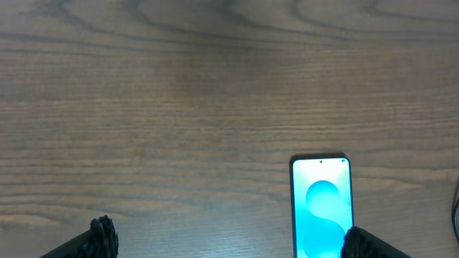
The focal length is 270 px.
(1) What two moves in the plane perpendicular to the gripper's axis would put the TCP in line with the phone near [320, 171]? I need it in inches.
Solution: 4.4 inches to the right, then 3.8 inches down
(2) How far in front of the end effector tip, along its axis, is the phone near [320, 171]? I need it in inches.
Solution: 8.2 inches
